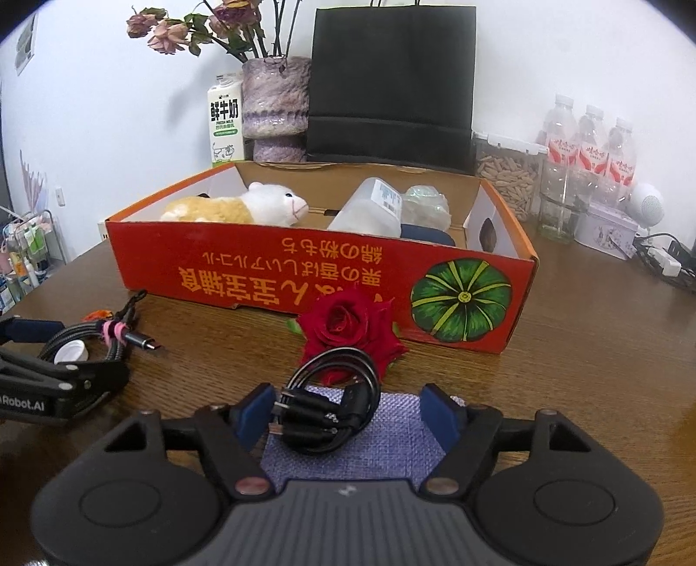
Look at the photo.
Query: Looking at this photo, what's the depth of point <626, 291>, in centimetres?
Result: about 28.1 centimetres
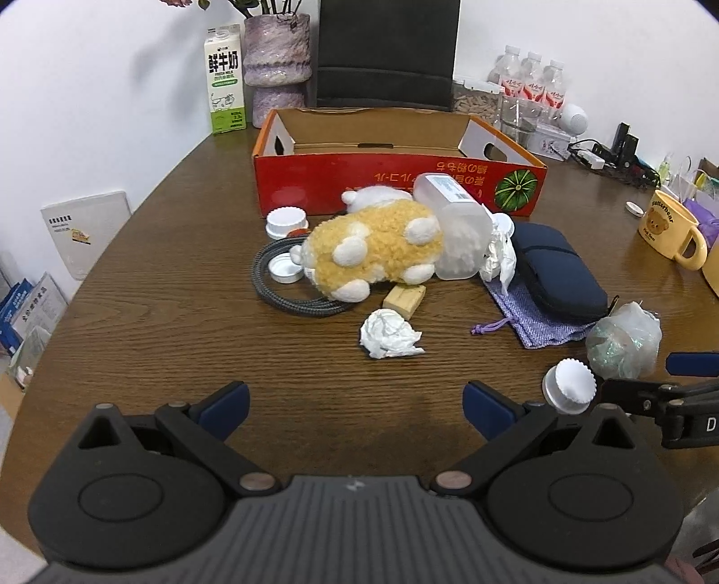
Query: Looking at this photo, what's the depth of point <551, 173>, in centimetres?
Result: about 52.0 centimetres
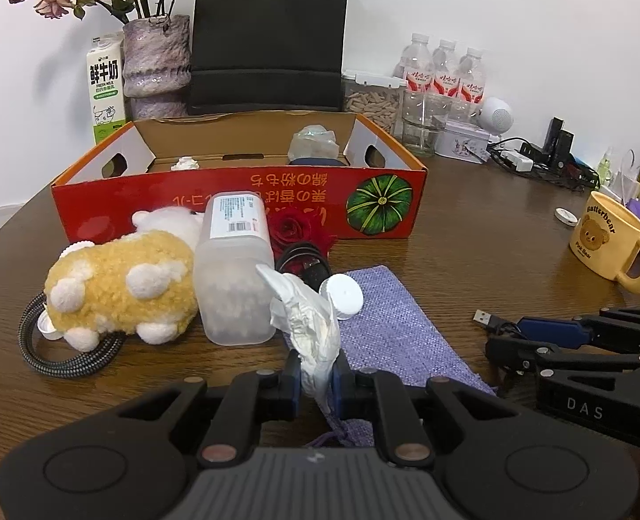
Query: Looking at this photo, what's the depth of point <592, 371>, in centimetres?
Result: about 11.0 centimetres
